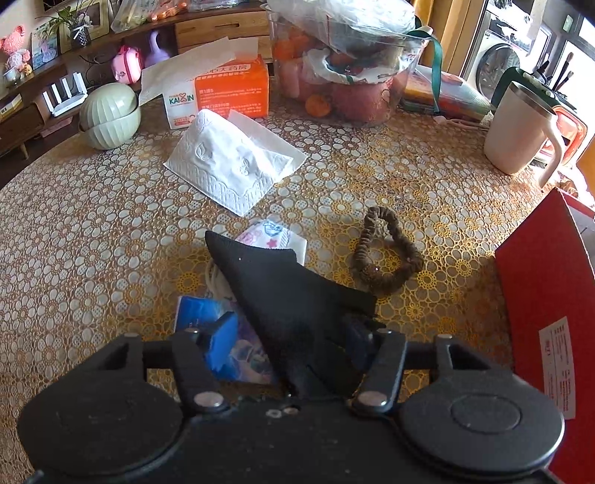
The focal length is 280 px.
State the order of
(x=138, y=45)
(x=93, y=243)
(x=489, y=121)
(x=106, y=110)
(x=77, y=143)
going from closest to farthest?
(x=93, y=243), (x=106, y=110), (x=77, y=143), (x=489, y=121), (x=138, y=45)

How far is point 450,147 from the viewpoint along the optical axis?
1.141 feet

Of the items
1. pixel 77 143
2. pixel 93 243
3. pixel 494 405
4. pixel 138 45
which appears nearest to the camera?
pixel 494 405

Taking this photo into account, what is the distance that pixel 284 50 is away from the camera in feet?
0.948

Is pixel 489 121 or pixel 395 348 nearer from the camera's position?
pixel 395 348

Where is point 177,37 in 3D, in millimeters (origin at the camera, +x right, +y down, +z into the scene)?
(-568, -990, 976)

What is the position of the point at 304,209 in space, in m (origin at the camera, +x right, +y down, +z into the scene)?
(0.007, -0.030, 0.257)

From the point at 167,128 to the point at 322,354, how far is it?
33.6 cm

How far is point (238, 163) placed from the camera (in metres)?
0.271

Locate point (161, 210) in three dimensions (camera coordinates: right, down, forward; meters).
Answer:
(-0.132, -0.031, 0.246)

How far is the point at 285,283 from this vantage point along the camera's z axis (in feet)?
0.627

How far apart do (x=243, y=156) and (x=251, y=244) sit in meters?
0.103

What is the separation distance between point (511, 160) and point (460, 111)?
5.15 inches

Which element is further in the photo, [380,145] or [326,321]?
[380,145]

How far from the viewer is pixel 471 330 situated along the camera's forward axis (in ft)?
0.649

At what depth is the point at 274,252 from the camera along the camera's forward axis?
0.700 feet

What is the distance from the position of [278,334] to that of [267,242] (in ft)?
0.304

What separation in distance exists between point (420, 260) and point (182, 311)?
0.187 meters

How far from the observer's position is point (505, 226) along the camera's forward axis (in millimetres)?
271

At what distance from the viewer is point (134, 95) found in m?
0.278

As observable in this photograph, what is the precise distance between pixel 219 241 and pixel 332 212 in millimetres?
107

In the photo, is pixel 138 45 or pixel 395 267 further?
pixel 138 45

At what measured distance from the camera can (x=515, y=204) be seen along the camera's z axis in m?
0.299
